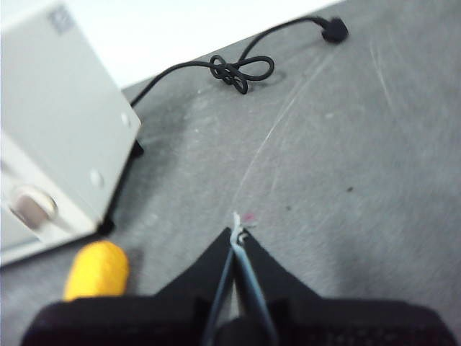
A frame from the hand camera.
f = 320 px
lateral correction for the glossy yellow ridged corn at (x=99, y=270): left
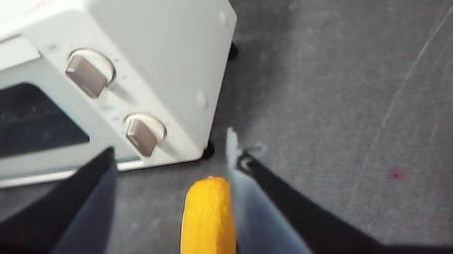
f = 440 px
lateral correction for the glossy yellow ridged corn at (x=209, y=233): right
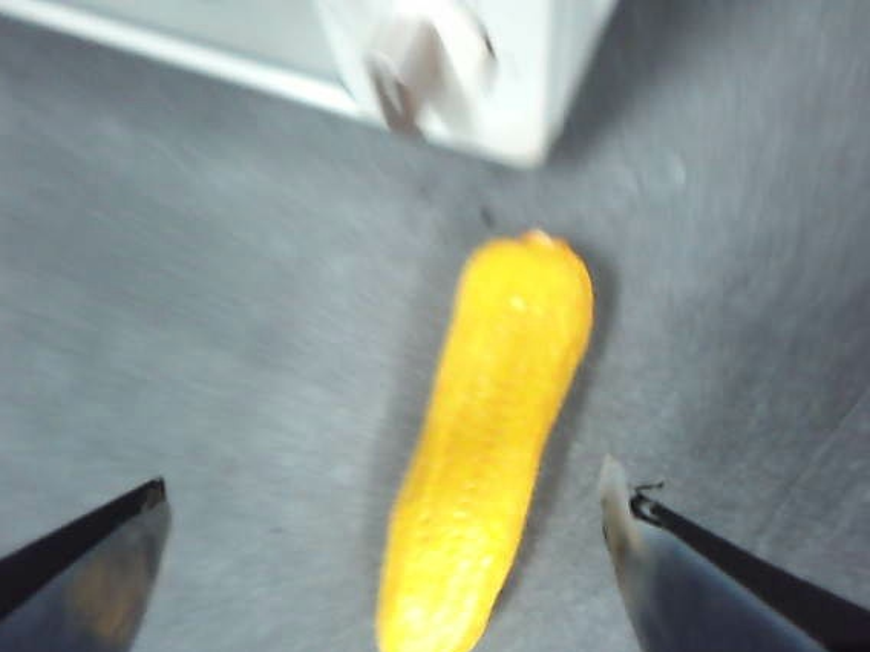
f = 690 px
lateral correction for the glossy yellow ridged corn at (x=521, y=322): right
